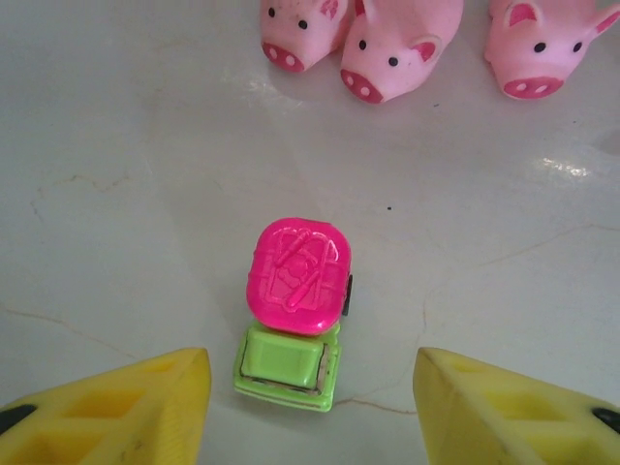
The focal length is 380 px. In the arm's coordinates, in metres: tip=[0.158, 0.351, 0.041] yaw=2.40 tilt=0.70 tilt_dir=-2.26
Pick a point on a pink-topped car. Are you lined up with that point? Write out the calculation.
Pink-topped car: pixel (297, 291)
Where the gripper would land if it went straight down: (313, 368)
Gap right in the image ≈ -0.003 m
Gap up in the image ≈ 0.019 m
Image right, in the arm's axes = (cos(yaw), sin(yaw)) = (cos(2.40), sin(2.40)) = (-0.737, 0.675)
Image up, in the arm's axes = (-sin(yaw), cos(yaw)) = (-0.675, -0.737)
Move = gap right * image right + gap up * image up = -0.003 * (-0.737, 0.675) + 0.019 * (-0.675, -0.737) = (-0.011, -0.016) m
Goal = tip + move = (0.158, 0.351) + (-0.011, -0.016) = (0.147, 0.335) m
Distance to move = sqrt((-0.011)^2 + (-0.016)^2) = 0.019 m
Lined up (within 0.02 m)? 0.019 < 0.02, so yes
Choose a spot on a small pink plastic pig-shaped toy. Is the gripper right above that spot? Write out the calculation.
Small pink plastic pig-shaped toy: pixel (302, 31)
Where the gripper would land if it went straight down: (313, 368)
Gap right in the image ≈ -0.003 m
Gap up in the image ≈ 0.103 m
Image right, in the arm's axes = (cos(yaw), sin(yaw)) = (cos(2.40), sin(2.40)) = (-0.737, 0.675)
Image up, in the arm's axes = (-sin(yaw), cos(yaw)) = (-0.675, -0.737)
Move = gap right * image right + gap up * image up = -0.003 * (-0.737, 0.675) + 0.103 * (-0.675, -0.737) = (-0.067, -0.078) m
Goal = tip + move = (0.158, 0.351) + (-0.067, -0.078) = (0.091, 0.273) m
Distance to move = sqrt((-0.067)^2 + (-0.078)^2) = 0.103 m
Lined up (within 0.02 m)? 0.103 >= 0.02, so no
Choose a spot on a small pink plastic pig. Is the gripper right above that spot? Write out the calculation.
Small pink plastic pig: pixel (399, 38)
Where the gripper would land if it went straight down: (313, 368)
Gap right in the image ≈ 0.027 m
Gap up in the image ≈ 0.095 m
Image right, in the arm's axes = (cos(yaw), sin(yaw)) = (cos(2.40), sin(2.40)) = (-0.737, 0.675)
Image up, in the arm's axes = (-sin(yaw), cos(yaw)) = (-0.675, -0.737)
Move = gap right * image right + gap up * image up = 0.027 * (-0.737, 0.675) + 0.095 * (-0.675, -0.737) = (-0.084, -0.052) m
Goal = tip + move = (0.158, 0.351) + (-0.084, -0.052) = (0.074, 0.299) m
Distance to move = sqrt((-0.084)^2 + (-0.052)^2) = 0.099 m
Lined up (within 0.02 m)? 0.099 >= 0.02, so no
